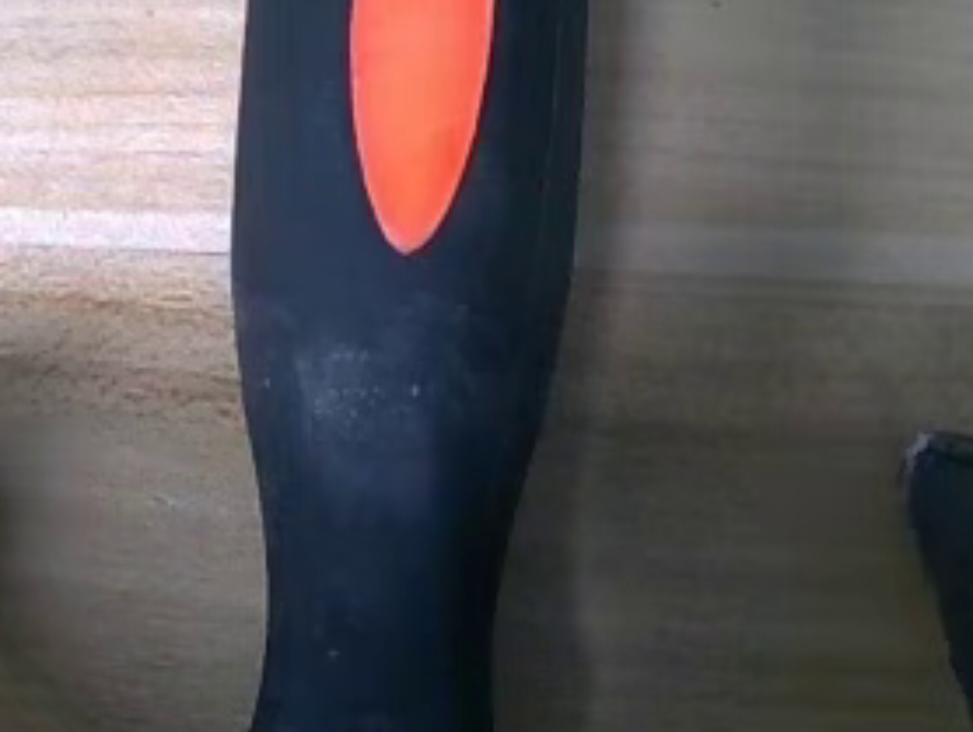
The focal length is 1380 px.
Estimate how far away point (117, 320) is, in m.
0.106
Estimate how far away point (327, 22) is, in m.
0.091
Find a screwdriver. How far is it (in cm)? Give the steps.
Position in the image: (400, 288)
Endpoints: (242, 407), (539, 427)
Span in the image = √((539 - 242)² + (427 - 407)²) = 298 px
Physical span ≈ 2.0 cm
Depth = focal length × physical span / span in the image = 1380 × 2.0 / 298 = 9.3 cm
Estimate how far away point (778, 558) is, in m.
0.101
